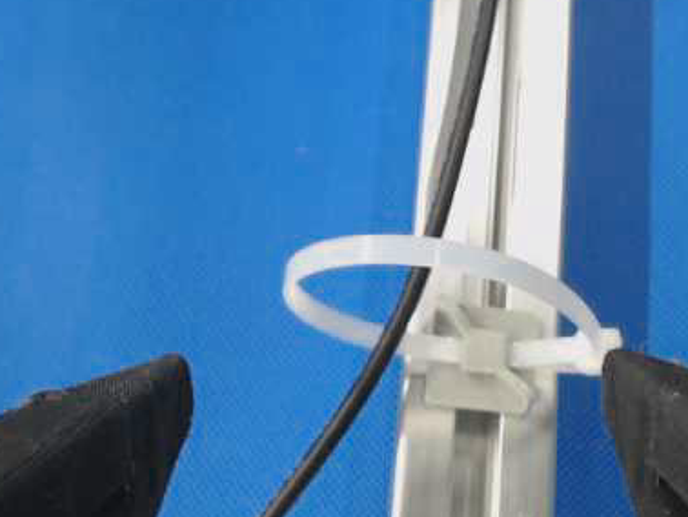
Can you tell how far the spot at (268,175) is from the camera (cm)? 27.3
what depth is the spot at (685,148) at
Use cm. 27.1
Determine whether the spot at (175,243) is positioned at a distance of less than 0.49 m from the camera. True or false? True
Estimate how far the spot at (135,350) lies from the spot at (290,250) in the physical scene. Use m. 0.040
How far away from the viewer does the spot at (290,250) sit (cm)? 26.5
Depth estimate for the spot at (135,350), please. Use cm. 25.6
